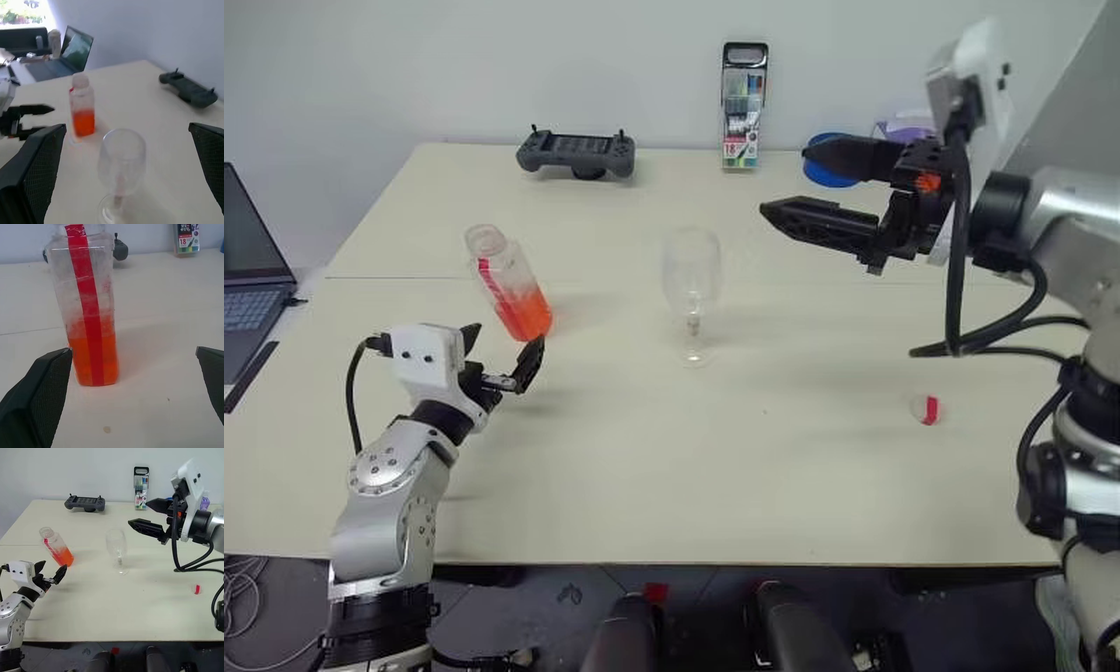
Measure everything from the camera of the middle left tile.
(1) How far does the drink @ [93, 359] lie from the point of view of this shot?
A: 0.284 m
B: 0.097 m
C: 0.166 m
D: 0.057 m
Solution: C
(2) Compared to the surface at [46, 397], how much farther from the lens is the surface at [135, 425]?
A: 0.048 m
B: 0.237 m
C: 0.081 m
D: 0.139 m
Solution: C
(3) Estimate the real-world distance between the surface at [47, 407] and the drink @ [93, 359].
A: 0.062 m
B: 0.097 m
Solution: B
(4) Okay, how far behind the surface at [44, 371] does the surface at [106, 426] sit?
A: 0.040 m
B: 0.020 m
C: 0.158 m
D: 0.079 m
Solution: D
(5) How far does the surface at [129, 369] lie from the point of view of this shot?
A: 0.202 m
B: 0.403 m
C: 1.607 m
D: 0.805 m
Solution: A
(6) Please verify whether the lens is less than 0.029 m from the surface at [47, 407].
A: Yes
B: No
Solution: B
